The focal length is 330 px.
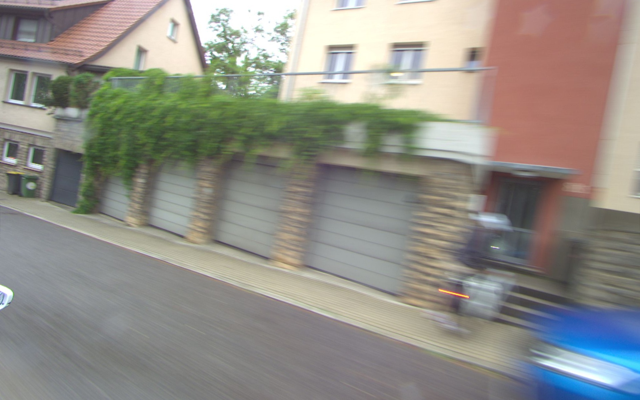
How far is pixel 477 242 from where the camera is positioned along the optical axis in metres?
4.51

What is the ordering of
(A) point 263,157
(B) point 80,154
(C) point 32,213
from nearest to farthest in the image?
1. (A) point 263,157
2. (C) point 32,213
3. (B) point 80,154

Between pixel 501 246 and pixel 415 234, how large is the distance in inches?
166

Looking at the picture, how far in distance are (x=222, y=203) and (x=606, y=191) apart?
33.5 ft

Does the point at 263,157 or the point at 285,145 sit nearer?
the point at 285,145

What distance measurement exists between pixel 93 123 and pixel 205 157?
5.18 metres

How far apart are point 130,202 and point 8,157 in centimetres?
1017

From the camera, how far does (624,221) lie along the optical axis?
859 cm

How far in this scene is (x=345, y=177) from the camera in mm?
6833

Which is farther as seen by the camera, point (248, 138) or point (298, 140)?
point (248, 138)

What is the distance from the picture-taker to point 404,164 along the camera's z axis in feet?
19.0

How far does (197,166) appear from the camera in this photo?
9136 mm

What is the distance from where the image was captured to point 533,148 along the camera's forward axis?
8.32m

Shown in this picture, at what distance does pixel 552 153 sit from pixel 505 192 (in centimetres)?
135

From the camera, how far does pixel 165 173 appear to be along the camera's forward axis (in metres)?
9.77

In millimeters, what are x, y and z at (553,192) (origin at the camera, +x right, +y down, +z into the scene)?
(5699, -391, 8065)

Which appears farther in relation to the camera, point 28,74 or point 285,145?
point 28,74

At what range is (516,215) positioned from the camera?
28.2 feet

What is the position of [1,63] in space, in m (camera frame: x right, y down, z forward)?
(-14.34, -6.26, 14.75)

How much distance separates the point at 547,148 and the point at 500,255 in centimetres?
281

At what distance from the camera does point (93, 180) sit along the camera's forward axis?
11.3m

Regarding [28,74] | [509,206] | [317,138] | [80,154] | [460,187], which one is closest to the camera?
[460,187]

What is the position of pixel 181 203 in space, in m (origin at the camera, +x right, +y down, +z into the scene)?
(-4.00, -0.15, 9.41)
